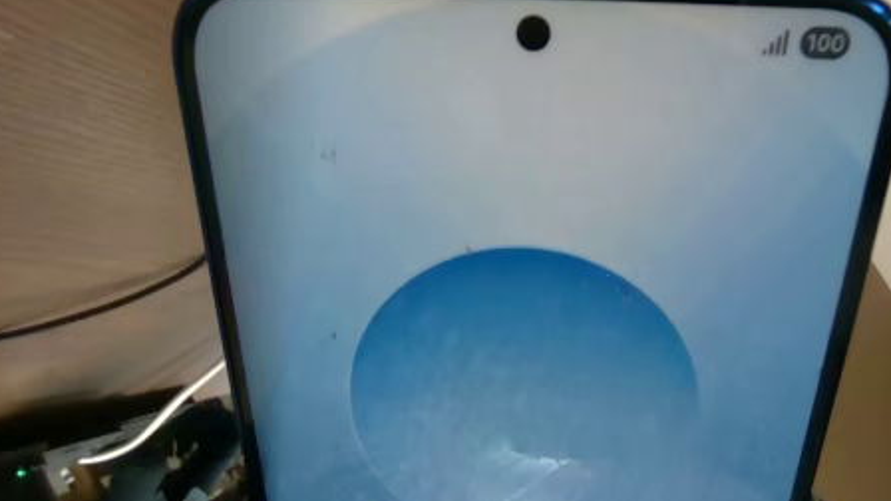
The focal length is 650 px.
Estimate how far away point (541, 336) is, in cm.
7.6
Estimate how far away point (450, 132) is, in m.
0.07
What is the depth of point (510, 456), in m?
0.08
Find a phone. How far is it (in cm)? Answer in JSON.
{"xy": [541, 171], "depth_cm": 6.8}
